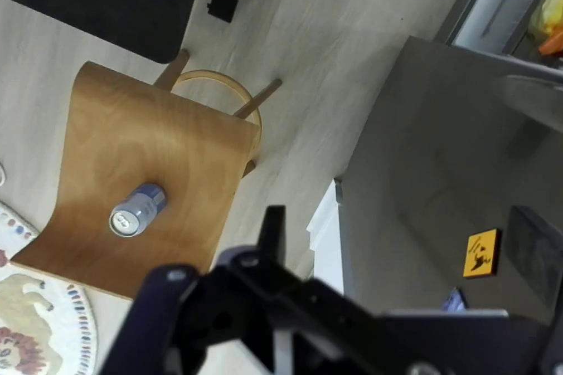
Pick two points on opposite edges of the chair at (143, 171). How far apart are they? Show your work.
Real size ≈ 35.3 cm
Edges: (64, 143), (232, 202)
Apparent size = √((232 − 64)² + (202 − 143)²) = 178 px
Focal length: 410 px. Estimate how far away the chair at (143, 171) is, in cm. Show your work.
Depth = focal length × real size ÷ apparent size = 410 × 35.3 ÷ 178 = 81.3 cm
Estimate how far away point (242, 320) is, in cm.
11.6
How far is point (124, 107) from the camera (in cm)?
79.7
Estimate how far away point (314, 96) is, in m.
1.46
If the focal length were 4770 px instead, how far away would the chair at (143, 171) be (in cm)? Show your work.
Depth = focal length × real size ÷ apparent size = 4770 × 35.3 ÷ 178 = 946.0 cm
